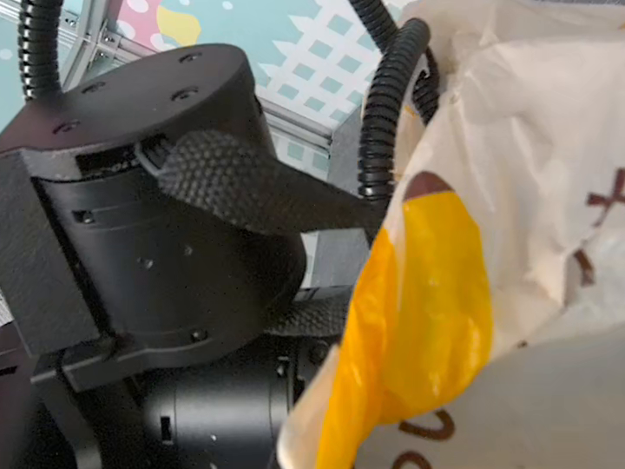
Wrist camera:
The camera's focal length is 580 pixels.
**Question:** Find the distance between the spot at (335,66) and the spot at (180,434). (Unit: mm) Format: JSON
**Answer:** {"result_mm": 760}

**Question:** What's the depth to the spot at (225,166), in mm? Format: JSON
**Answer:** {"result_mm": 126}

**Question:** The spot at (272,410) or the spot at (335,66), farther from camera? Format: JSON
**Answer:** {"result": "spot at (335,66)"}

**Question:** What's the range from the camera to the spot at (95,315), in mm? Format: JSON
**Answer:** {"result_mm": 147}

